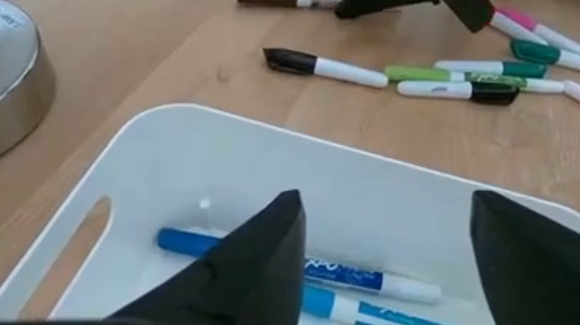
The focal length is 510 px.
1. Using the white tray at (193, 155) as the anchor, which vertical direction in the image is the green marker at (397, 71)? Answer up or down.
Up.
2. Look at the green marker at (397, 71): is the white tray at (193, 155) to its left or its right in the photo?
Left.
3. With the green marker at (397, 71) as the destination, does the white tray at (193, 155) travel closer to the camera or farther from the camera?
Farther.
